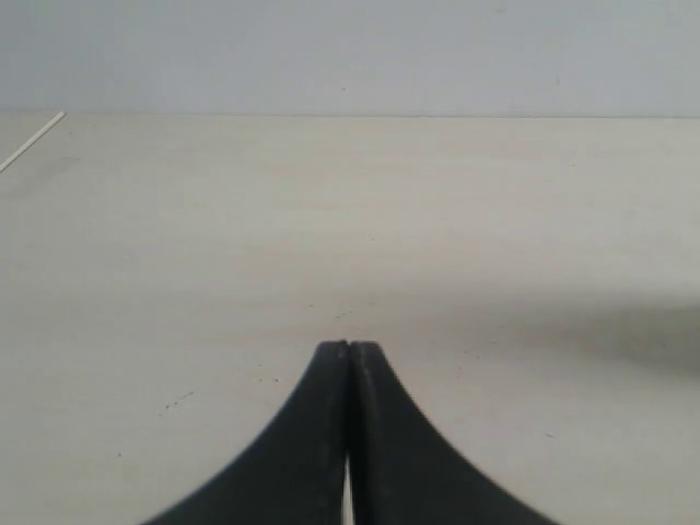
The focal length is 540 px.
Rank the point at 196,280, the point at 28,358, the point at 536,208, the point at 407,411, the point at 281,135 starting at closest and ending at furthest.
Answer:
the point at 407,411
the point at 28,358
the point at 196,280
the point at 536,208
the point at 281,135

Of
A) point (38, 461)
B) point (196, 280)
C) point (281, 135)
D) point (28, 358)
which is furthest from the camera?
point (281, 135)

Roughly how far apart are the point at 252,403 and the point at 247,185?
261mm

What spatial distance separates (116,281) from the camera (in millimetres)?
414

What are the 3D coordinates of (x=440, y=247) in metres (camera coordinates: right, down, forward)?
(0.076, 0.008, 0.446)

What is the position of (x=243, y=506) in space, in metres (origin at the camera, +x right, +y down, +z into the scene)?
(-0.012, 0.030, 0.060)

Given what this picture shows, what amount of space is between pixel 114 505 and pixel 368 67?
51.1 centimetres

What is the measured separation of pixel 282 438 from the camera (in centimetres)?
7.8

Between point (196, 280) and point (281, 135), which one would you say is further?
point (281, 135)

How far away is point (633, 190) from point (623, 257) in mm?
114

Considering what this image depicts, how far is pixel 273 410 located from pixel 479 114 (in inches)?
18.69

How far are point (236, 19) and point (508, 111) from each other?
336 millimetres

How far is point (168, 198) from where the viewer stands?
0.511 meters

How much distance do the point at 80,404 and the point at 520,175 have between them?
0.430 m

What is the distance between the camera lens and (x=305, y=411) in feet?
0.281

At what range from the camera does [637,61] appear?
0.620 meters

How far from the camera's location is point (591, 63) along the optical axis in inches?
24.55

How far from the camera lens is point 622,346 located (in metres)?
0.357

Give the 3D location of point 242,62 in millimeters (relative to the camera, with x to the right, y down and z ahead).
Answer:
(-124, -206, 635)

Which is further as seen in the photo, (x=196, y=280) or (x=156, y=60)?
(x=156, y=60)

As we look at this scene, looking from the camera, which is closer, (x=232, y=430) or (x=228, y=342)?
(x=232, y=430)

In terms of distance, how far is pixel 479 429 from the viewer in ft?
1.008

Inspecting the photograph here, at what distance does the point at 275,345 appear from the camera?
360 mm
